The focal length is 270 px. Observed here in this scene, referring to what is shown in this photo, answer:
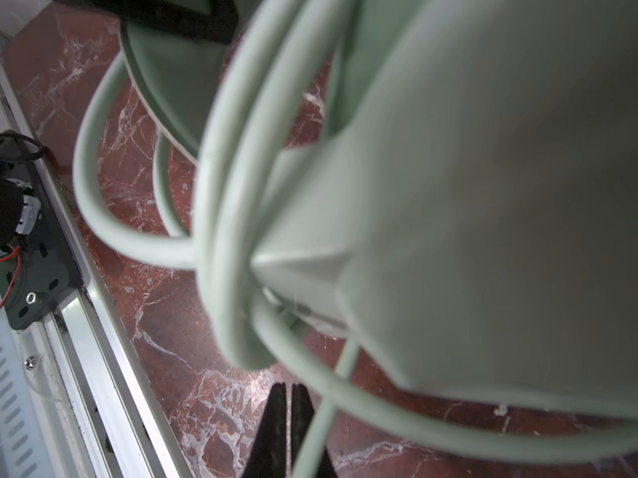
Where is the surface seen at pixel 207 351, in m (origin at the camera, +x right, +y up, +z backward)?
(-0.083, -0.078, -0.190)

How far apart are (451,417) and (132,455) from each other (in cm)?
21.8

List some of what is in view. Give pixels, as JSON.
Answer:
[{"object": "mint headset", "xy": [493, 206]}, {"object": "thin mint cable", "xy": [324, 422]}]

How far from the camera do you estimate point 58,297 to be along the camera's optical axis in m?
0.205

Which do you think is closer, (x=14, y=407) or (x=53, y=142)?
(x=14, y=407)

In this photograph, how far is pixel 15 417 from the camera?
19.0 centimetres

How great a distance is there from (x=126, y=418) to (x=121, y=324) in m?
0.066

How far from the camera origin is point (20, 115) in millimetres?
267

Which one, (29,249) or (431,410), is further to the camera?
(29,249)

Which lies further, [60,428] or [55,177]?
[55,177]

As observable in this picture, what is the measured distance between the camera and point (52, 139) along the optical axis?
9.99 inches

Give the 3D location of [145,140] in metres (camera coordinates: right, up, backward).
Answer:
(-0.166, 0.088, -0.238)

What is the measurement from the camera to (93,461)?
18.0cm

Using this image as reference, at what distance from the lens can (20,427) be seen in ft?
0.617

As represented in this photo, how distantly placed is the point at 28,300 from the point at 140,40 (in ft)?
0.787

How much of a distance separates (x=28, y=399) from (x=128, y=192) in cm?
18.1

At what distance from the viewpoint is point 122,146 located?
240 millimetres

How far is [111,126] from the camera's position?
0.811ft
